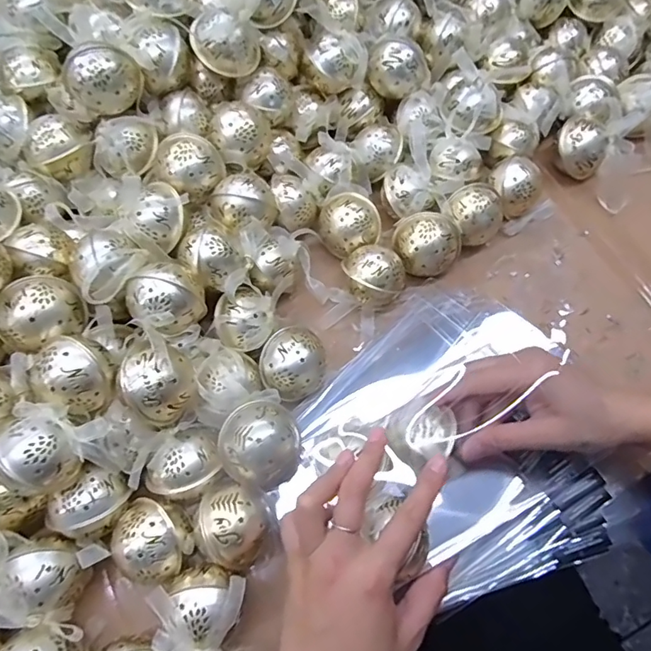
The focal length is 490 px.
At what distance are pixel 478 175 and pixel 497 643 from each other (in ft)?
1.414

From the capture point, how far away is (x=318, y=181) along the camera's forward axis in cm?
46.4

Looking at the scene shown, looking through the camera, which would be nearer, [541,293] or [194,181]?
[194,181]

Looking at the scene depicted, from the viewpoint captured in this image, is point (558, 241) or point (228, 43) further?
point (558, 241)

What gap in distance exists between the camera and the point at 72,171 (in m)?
0.432

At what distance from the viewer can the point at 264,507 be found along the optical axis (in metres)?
0.362

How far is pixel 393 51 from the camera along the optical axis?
46.1cm

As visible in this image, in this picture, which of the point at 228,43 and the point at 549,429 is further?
the point at 228,43

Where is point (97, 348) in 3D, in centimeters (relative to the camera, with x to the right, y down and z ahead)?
(-16.3, 1.6, 35.1)

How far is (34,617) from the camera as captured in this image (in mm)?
317

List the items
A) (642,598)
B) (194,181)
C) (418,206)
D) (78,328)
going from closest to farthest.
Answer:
(78,328)
(194,181)
(418,206)
(642,598)

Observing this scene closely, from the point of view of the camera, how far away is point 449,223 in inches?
17.35

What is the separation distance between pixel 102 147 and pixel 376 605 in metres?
0.414

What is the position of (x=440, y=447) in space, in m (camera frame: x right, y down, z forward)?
(0.080, 0.085, 0.339)

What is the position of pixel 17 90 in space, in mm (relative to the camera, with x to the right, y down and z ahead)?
(-278, -212, 441)

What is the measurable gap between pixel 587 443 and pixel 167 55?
1.492 feet

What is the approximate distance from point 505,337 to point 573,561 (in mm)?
178

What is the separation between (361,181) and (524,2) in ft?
0.896

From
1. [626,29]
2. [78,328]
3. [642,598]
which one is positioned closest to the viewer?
[78,328]

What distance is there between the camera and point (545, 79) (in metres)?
0.519

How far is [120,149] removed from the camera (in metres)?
0.421

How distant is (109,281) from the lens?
36.5 cm

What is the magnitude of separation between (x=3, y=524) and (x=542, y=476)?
1.322ft
